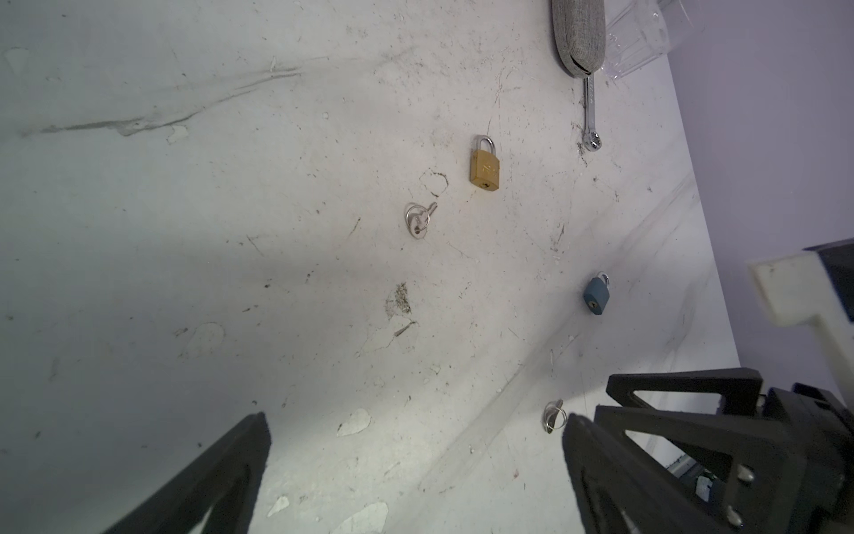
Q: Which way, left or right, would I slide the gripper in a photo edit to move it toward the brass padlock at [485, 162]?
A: Right
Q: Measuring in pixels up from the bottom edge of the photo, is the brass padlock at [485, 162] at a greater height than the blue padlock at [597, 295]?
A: Yes
